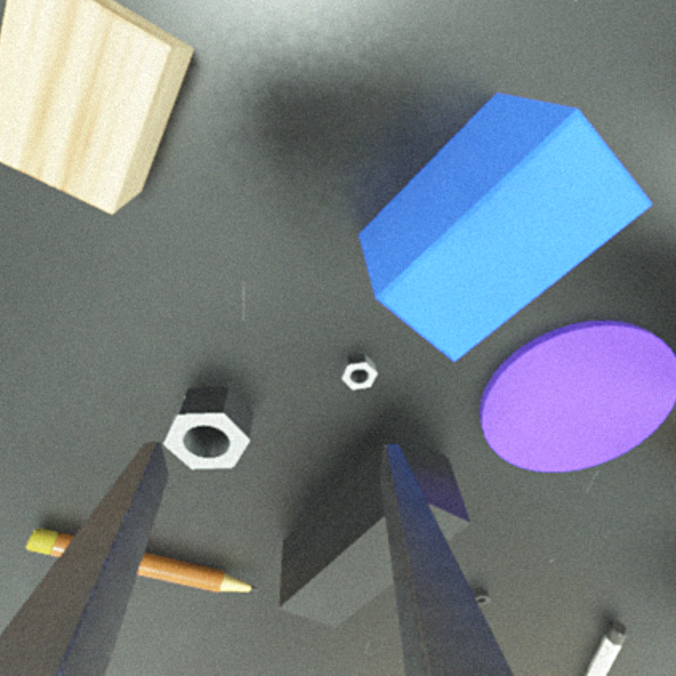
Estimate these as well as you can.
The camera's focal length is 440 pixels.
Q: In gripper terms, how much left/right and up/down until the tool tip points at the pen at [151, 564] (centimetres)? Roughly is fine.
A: It needs 8 cm to the left and 17 cm down.
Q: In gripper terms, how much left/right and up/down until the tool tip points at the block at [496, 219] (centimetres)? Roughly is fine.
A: It needs 5 cm to the right and 5 cm up.
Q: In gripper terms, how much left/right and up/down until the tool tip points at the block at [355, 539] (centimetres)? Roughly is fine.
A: It needs 3 cm to the right and 11 cm down.
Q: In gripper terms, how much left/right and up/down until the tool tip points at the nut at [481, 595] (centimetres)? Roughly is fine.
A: It needs 11 cm to the right and 21 cm down.
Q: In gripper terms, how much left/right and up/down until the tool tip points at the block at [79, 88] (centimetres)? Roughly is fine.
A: It needs 5 cm to the left and 7 cm up.
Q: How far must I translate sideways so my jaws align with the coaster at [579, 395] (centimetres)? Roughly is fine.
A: Looks like 13 cm to the right.
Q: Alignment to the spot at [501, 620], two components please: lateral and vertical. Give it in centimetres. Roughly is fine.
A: Jog 13 cm to the right and 26 cm down.
